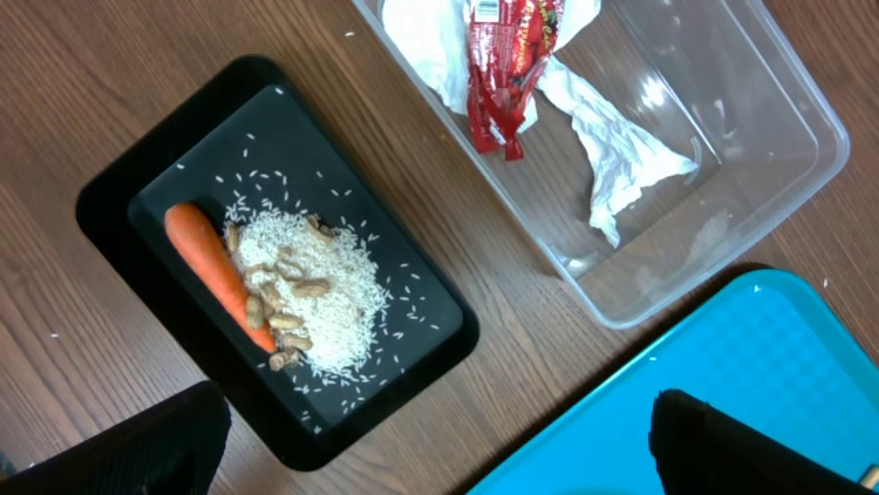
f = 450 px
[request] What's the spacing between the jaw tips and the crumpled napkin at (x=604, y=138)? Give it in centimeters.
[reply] 29.4 centimeters.
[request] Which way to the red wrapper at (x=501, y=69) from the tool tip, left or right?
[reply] Right, I think.
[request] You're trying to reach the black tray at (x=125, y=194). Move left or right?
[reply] Pretty sure it's left.
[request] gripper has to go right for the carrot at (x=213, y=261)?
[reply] No
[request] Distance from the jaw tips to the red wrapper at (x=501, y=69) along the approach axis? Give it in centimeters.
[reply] Roughly 26.9 centimeters.
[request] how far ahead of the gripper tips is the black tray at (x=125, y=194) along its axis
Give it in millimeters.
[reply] The black tray at (x=125, y=194): 264 millimeters.
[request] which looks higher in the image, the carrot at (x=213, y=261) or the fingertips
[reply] In the image, the carrot at (x=213, y=261) appears higher than the fingertips.
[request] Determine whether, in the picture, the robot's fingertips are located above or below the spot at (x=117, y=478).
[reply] In the picture, the robot's fingertips are above the spot at (x=117, y=478).
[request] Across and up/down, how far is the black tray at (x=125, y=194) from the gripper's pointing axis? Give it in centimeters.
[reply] It's 25.2 centimeters left and 4.3 centimeters down.
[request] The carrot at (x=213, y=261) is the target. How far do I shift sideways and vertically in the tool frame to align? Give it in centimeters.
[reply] Move the gripper 17.6 centimeters left and 8.7 centimeters down.
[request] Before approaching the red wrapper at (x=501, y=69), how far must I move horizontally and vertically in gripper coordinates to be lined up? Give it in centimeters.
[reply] You'd move 4.3 centimeters right and 4.8 centimeters up.
